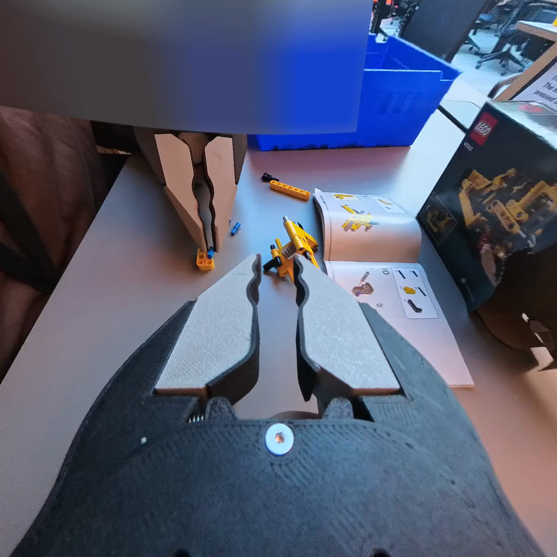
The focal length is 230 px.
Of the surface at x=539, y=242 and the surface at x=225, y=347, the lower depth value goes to the surface at x=225, y=347.
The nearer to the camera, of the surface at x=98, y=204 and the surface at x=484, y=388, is the surface at x=484, y=388.
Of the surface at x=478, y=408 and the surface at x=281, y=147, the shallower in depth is the surface at x=478, y=408.
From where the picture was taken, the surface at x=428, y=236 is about 27.3 cm away.
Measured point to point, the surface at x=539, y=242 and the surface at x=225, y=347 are 21.3 cm apart.
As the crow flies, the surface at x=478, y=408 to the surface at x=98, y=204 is 42.4 cm.
